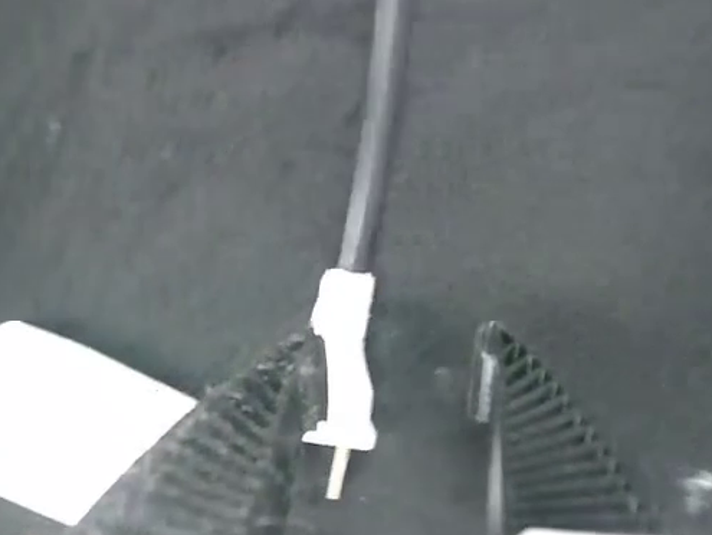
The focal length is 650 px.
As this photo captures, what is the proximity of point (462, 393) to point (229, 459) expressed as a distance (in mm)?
77

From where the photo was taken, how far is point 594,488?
8.7 cm

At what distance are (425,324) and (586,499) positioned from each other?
0.073 m

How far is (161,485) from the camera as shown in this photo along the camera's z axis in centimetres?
8.9

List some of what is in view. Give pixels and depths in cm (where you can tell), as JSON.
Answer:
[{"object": "loose two-prong plug", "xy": [343, 363]}, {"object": "outlet block", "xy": [29, 412], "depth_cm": 14.7}]

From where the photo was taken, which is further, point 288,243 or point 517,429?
point 288,243

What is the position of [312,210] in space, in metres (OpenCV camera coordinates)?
(-0.010, -0.013, 0.150)

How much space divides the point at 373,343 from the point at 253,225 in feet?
0.129

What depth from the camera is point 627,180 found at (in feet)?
0.502

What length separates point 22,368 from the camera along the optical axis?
147mm

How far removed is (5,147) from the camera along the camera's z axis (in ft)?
0.474

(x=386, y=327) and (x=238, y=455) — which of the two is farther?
(x=386, y=327)

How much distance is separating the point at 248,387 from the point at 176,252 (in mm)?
53

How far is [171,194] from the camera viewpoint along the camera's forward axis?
0.484 feet

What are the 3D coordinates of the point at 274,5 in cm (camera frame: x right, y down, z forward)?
(-1.8, -5.7, 14.3)

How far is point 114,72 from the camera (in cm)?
14.3

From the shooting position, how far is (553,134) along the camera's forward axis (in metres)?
0.150

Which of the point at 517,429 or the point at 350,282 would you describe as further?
the point at 350,282
